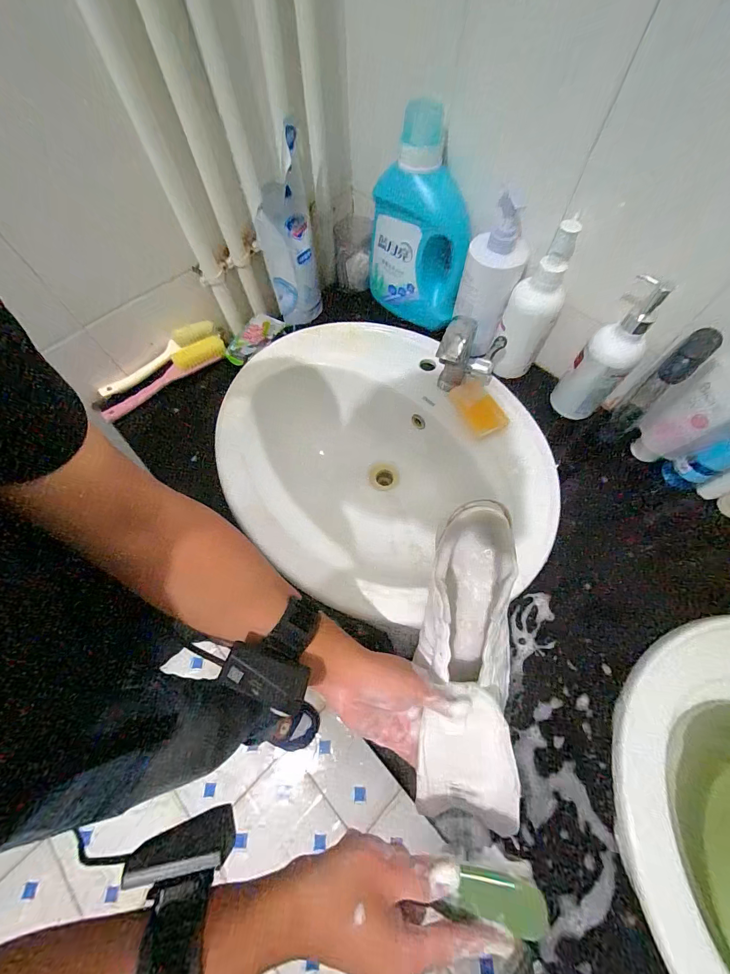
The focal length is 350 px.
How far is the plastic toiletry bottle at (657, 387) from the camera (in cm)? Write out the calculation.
Edge pixels: (600, 439), (717, 329)
Actual size parallel to the image plane ≈ 20.4 cm
Apparent size = √((717 - 600)² + (439 - 329)²) = 161 px
Distance from the camera = focal length · actual size / apparent size = 350 · 20.4 / 161 = 44.3 cm
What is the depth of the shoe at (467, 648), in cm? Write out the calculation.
Edge pixels: (483, 500), (490, 831)
Actual size parallel to the image plane ≈ 33.4 cm
Apparent size = √((490 - 483)² + (831 - 500)²) = 331 px
Distance from the camera = focal length · actual size / apparent size = 350 · 33.4 / 331 = 35.3 cm
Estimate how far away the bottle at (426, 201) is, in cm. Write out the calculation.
Edge pixels: (427, 98), (416, 326)
Actual size parallel to the image plane ≈ 35.3 cm
Apparent size = √((427 - 416)² + (326 - 98)²) = 228 px
Distance from the camera = focal length · actual size / apparent size = 350 · 35.3 / 228 = 54.2 cm
